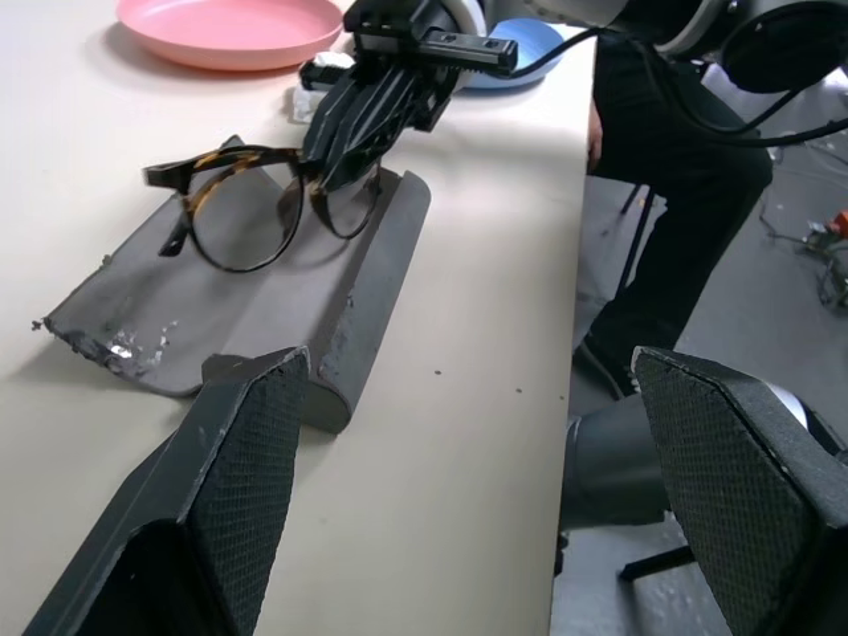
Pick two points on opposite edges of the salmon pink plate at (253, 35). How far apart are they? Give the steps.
Physical span ≈ 16.3 cm
Endpoints: (134, 35), (337, 35)
Apparent span = 337 - 134 = 203 px
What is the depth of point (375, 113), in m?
0.269
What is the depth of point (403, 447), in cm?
20.0
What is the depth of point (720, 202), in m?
0.898
